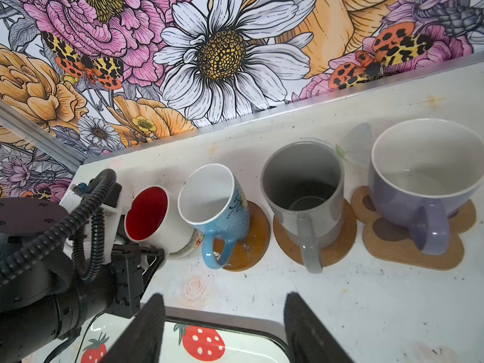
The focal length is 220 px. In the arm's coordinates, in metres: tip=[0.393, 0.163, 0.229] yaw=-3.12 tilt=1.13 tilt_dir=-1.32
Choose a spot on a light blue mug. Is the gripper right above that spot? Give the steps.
Light blue mug: at (222, 220)
Where the gripper would land: (301, 328)
Error right in the image ≈ -0.056 m
Error up in the image ≈ 0.099 m
Image right, in the arm's axes = (cos(yaw), sin(yaw)) = (cos(-3.12), sin(-3.12)) = (-1.000, -0.022)
Image up, in the arm's axes = (-sin(yaw), cos(yaw)) = (0.022, -1.000)
Move = error right × image right + error up × image up = -0.056 × (-1.000, -0.022) + 0.099 × (0.022, -1.000) = (0.058, -0.098) m
Goal = tip + move = (0.393, 0.163) + (0.058, -0.098) = (0.451, 0.065) m
Distance to move = √(0.058² + (-0.098)²) = 0.114 m
Lined up (within 0.02 m)? 0.114 ≥ 0.02, so no
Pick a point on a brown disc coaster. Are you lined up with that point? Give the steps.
Brown disc coaster: at (250, 248)
Where the gripper would land: (301, 328)
Error right in the image ≈ -0.053 m
Error up in the image ≈ 0.095 m
Image right, in the arm's axes = (cos(yaw), sin(yaw)) = (cos(-3.12), sin(-3.12)) = (-1.000, -0.022)
Image up, in the arm's axes = (-sin(yaw), cos(yaw)) = (0.022, -1.000)
Move = error right × image right + error up × image up = -0.053 × (-1.000, -0.022) + 0.095 × (0.022, -1.000) = (0.055, -0.094) m
Goal = tip + move = (0.393, 0.163) + (0.055, -0.094) = (0.448, 0.069) m
Distance to move = √(0.055² + (-0.094)²) = 0.109 m
Lined up (within 0.02 m)? 0.109 ≥ 0.02, so no
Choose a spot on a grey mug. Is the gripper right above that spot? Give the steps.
Grey mug: at (301, 179)
Where the gripper would land: (301, 328)
Error right in the image ≈ 0.041 m
Error up in the image ≈ 0.149 m
Image right, in the arm's axes = (cos(yaw), sin(yaw)) = (cos(-3.12), sin(-3.12)) = (-1.000, -0.022)
Image up, in the arm's axes = (-sin(yaw), cos(yaw)) = (0.022, -1.000)
Move = error right × image right + error up × image up = 0.041 × (-1.000, -0.022) + 0.149 × (0.022, -1.000) = (-0.038, -0.150) m
Goal = tip + move = (0.393, 0.163) + (-0.038, -0.150) = (0.355, 0.013) m
Distance to move = √((-0.038)² + (-0.150)²) = 0.155 m
Lined up (within 0.02 m)? 0.155 ≥ 0.02, so no
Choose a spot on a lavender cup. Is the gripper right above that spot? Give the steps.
Lavender cup: at (430, 156)
Where the gripper would land: (301, 328)
Error right in the image ≈ 0.181 m
Error up in the image ≈ 0.149 m
Image right, in the arm's axes = (cos(yaw), sin(yaw)) = (cos(-3.12), sin(-3.12)) = (-1.000, -0.022)
Image up, in the arm's axes = (-sin(yaw), cos(yaw)) = (0.022, -1.000)
Move = error right × image right + error up × image up = 0.181 × (-1.000, -0.022) + 0.149 × (0.022, -1.000) = (-0.178, -0.153) m
Goal = tip + move = (0.393, 0.163) + (-0.178, -0.153) = (0.215, 0.010) m
Distance to move = √((-0.178)² + (-0.153)²) = 0.235 m
Lined up (within 0.02 m)? 0.235 ≥ 0.02, so no
